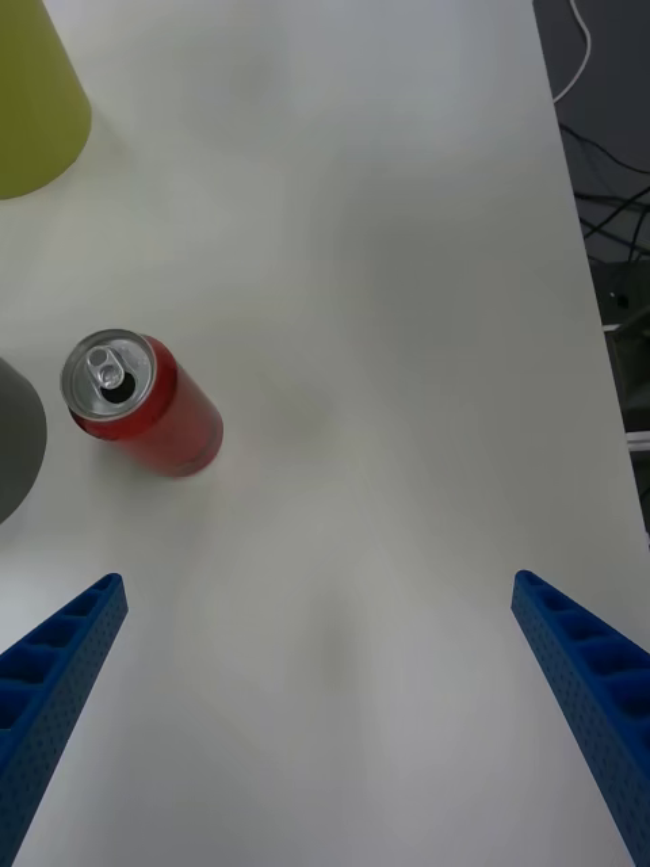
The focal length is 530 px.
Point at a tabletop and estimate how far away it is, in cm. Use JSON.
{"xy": [406, 339], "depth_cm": 42.0}
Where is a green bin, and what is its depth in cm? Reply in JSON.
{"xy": [38, 95], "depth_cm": 43.5}
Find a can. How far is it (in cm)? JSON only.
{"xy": [142, 407], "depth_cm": 28.5}
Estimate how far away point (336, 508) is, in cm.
38.7
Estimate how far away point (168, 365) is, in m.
0.298
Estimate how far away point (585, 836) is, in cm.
32.3
